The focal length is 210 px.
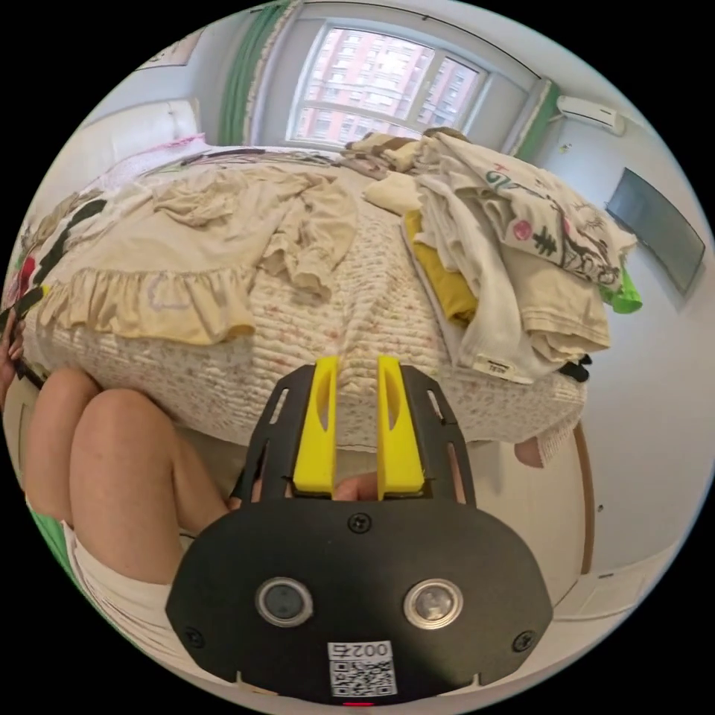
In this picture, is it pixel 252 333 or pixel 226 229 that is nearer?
pixel 252 333

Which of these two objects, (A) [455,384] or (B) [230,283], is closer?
(B) [230,283]

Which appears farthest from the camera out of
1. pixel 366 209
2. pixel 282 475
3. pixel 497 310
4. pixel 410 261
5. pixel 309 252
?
pixel 366 209

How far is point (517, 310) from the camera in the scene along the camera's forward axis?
0.20m

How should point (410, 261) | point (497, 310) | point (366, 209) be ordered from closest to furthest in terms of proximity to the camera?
point (497, 310), point (410, 261), point (366, 209)

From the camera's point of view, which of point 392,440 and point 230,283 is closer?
point 392,440

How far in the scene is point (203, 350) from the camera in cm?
19.0

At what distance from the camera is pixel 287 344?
0.22 metres

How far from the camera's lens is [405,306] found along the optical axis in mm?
271

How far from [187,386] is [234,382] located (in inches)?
2.85

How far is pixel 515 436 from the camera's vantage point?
0.49 m

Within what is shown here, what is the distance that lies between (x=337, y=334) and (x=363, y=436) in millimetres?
202

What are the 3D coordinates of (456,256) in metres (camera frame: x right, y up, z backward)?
(0.125, 0.137, -0.235)

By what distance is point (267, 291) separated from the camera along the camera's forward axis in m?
0.23

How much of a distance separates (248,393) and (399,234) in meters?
0.42

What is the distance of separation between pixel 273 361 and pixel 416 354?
0.543ft

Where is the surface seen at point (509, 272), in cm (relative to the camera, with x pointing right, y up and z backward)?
(18.5, 11.3, -21.0)

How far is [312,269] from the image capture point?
0.785ft

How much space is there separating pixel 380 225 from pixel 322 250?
23.6 centimetres

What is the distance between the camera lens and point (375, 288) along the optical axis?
27.2cm

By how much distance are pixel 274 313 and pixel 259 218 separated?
0.22 meters

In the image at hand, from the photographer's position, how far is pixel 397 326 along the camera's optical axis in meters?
0.25

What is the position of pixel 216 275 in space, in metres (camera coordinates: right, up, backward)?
(-0.166, 0.100, -0.197)
